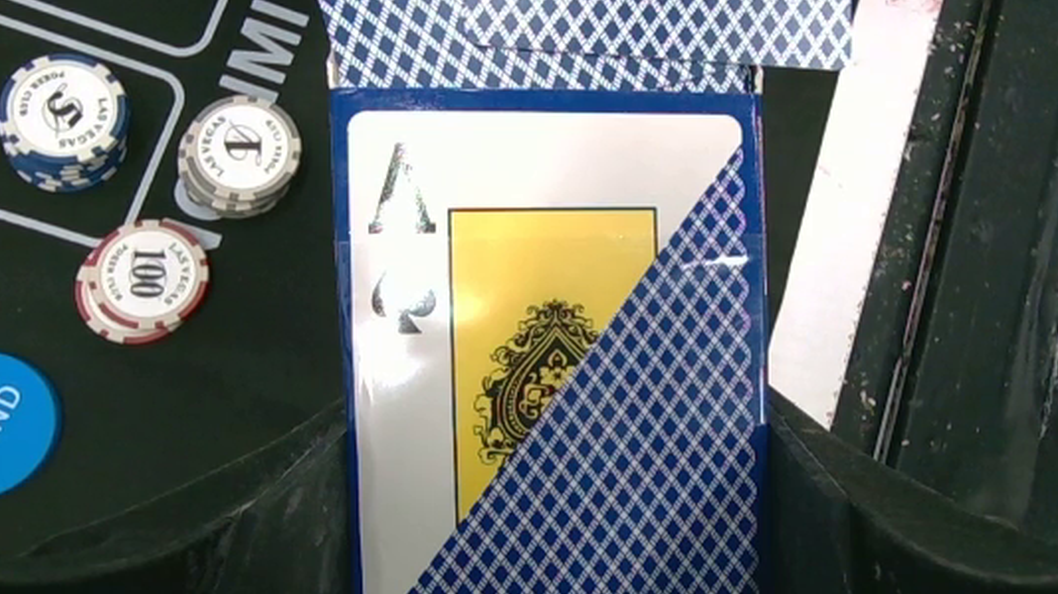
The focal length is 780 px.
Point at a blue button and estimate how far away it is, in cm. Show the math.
Location: (12, 404)
Edge pixels: (13, 359), (13, 488)
Size in the image = 488 - 359 = 129 px
Actual size: about 4.4 cm
Distance = focal length * actual size / size in the image = 780 * 4.4 / 129 = 26.6 cm
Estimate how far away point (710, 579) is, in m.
0.120
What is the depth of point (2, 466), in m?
0.263
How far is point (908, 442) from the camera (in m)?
0.329
